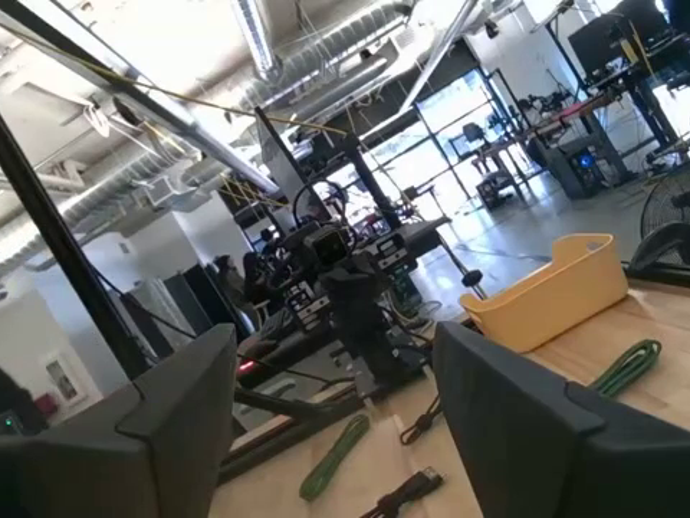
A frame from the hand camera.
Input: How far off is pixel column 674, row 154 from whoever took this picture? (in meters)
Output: 4.10
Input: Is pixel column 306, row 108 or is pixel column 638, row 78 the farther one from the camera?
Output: pixel column 306, row 108
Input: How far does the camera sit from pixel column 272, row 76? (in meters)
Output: 4.46
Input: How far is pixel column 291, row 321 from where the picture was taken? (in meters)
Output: 1.37
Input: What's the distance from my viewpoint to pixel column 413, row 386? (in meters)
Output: 0.74
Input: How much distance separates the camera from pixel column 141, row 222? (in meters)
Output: 5.00
